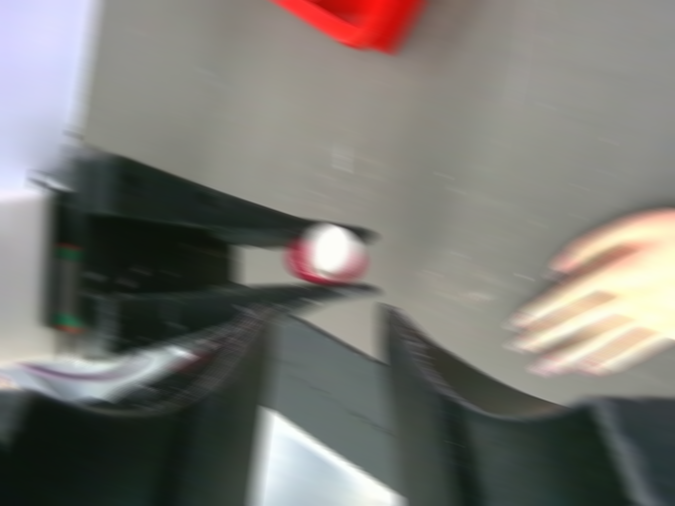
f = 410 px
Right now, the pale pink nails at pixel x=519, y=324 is 250 millimeters from the gripper tips.
